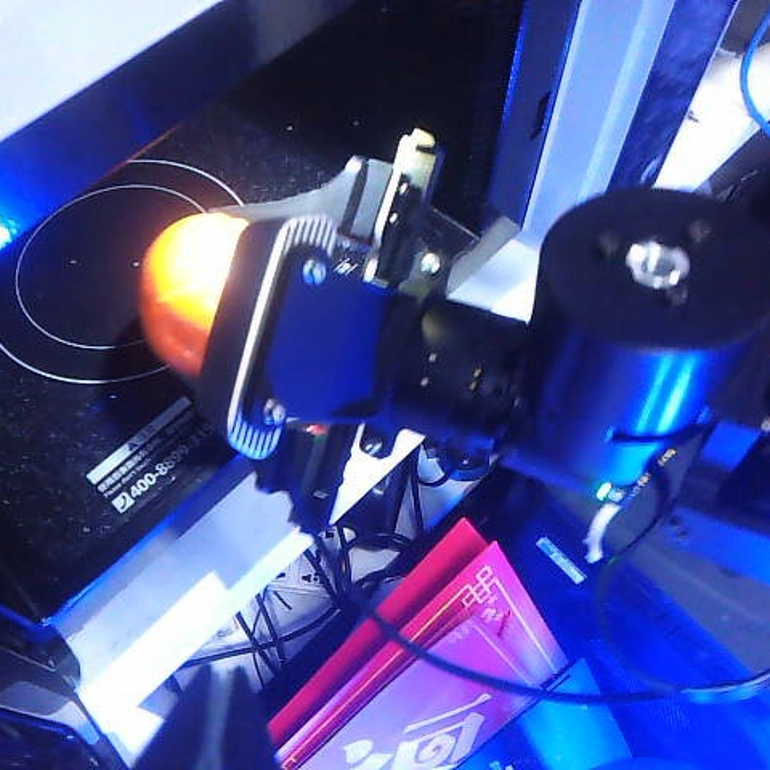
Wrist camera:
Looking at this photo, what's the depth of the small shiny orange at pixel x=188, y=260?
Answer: 31.4 cm.
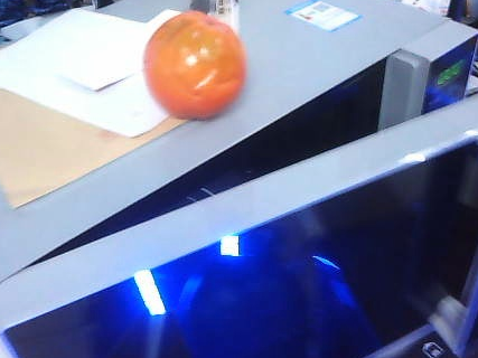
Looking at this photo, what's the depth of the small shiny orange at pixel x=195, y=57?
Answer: 34.5 cm.
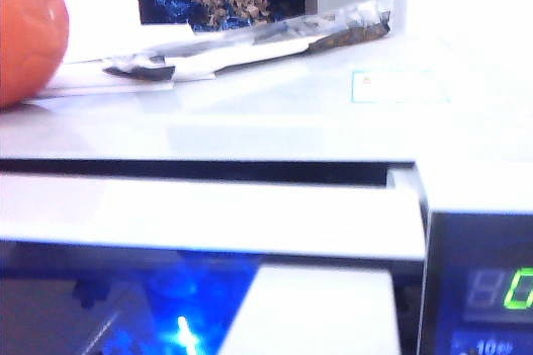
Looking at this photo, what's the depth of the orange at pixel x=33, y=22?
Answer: 17.8 cm.
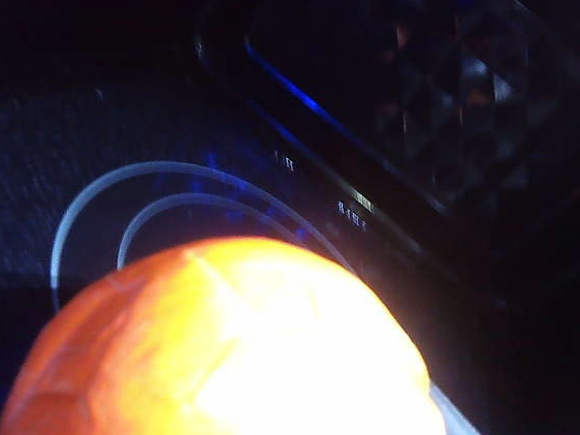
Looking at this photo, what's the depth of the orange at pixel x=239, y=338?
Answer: 7.3 cm.
